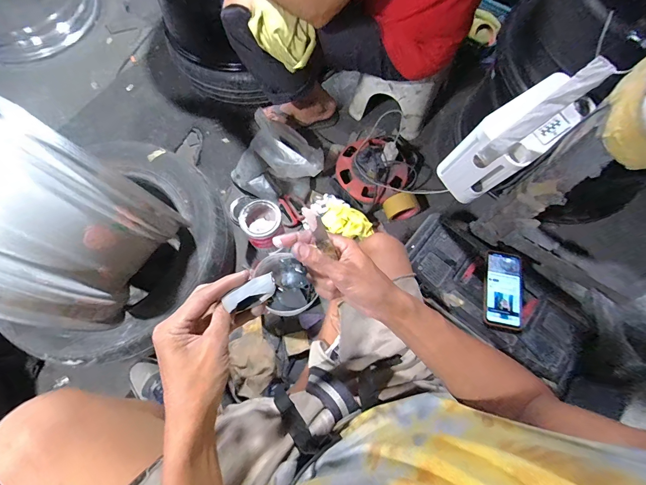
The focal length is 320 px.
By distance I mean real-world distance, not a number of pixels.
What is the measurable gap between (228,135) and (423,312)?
90.3 centimetres

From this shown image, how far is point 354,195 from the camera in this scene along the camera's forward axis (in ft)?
2.917

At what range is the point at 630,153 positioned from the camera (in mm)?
353

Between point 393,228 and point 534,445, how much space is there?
2.245 ft

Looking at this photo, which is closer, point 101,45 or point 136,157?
point 136,157

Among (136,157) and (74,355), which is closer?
(74,355)

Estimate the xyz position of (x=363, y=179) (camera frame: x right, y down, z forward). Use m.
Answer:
(0.110, -0.174, 0.868)

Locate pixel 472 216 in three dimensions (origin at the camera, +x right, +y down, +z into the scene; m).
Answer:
(0.451, -0.079, 0.958)

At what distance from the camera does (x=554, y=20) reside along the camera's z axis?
60.5 cm

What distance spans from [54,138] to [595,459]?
65.9 centimetres

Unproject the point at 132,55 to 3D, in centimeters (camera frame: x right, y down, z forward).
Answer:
(-68.1, -66.7, 113.2)

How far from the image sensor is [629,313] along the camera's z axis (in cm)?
63.0

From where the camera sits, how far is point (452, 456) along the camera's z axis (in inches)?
11.00

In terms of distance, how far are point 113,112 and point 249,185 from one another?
59.9 centimetres

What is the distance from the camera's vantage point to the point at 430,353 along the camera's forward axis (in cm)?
39.0

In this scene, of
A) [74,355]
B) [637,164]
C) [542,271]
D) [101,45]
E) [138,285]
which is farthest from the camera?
[101,45]

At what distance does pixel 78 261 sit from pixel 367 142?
2.394 ft

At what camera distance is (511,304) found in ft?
2.163

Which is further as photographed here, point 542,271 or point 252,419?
point 542,271

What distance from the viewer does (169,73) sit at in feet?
3.601

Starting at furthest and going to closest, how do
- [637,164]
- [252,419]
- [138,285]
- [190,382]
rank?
[138,285] > [252,419] > [637,164] > [190,382]

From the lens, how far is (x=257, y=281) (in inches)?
13.08

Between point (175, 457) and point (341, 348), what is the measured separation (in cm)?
33.2
